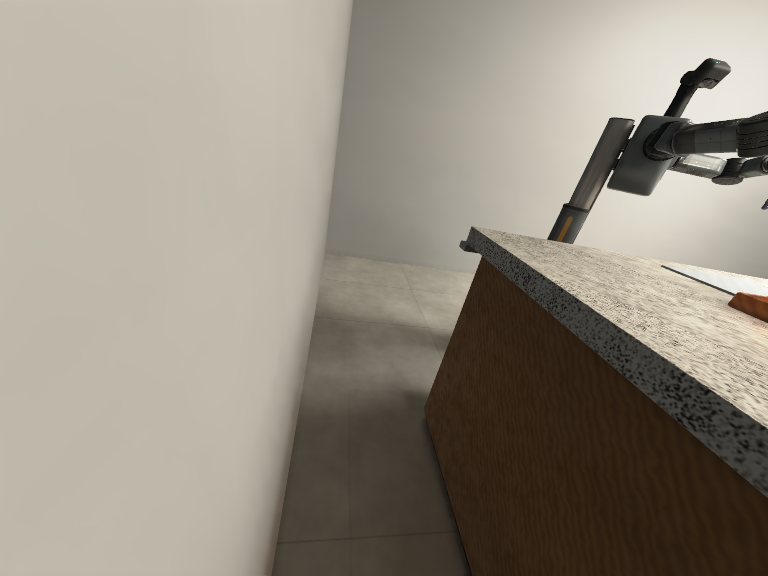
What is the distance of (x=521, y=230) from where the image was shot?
311.4 cm

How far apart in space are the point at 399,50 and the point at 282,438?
2786 mm

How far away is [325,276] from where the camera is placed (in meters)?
2.46

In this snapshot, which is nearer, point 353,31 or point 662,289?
point 662,289

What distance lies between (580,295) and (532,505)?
0.49 m

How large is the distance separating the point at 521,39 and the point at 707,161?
1762 millimetres

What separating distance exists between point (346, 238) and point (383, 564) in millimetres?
2499

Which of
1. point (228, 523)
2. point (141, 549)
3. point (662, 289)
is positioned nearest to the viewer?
point (141, 549)

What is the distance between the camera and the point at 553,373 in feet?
2.04

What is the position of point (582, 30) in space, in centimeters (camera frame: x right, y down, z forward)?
(165.9, -215.2, 232.1)

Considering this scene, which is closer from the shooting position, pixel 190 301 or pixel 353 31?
pixel 190 301

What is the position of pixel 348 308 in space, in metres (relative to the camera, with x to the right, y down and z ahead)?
(-0.264, 0.152, 2.066)

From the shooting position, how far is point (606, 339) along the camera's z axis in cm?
46.5

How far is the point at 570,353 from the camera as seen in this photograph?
0.58m

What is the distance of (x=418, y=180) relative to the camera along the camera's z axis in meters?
2.72

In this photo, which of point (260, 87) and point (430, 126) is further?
point (430, 126)

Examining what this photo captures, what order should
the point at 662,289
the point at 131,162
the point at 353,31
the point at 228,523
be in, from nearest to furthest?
the point at 131,162
the point at 228,523
the point at 662,289
the point at 353,31

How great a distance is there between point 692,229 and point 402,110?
12.579 feet

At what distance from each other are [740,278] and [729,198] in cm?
350.7

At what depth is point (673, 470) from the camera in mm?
400

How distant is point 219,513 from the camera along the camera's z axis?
0.19 meters

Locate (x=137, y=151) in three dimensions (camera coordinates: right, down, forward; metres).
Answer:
(-0.065, -0.036, 0.073)

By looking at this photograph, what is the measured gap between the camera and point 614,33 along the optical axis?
7.740ft
